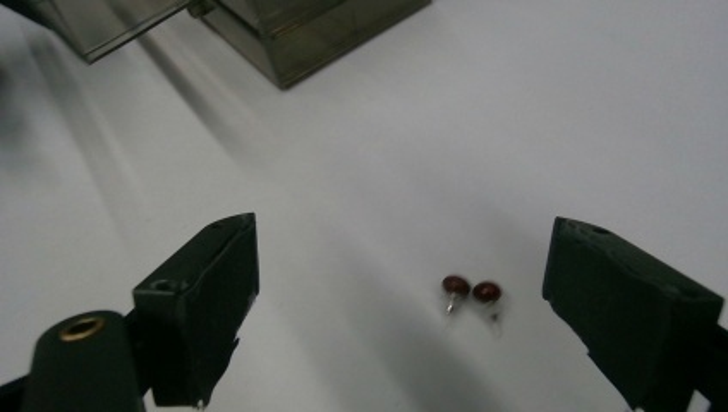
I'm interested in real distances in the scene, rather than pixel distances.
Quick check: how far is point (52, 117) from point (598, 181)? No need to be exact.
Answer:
336 millimeters.
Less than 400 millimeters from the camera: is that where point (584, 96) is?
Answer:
Yes.
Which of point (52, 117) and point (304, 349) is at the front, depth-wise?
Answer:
Point (304, 349).
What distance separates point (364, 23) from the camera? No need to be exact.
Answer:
241 millimeters.
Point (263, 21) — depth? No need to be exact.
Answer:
198 millimeters.
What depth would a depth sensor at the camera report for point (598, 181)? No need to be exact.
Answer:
174 millimeters.
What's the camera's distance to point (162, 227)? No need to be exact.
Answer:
192 millimeters.
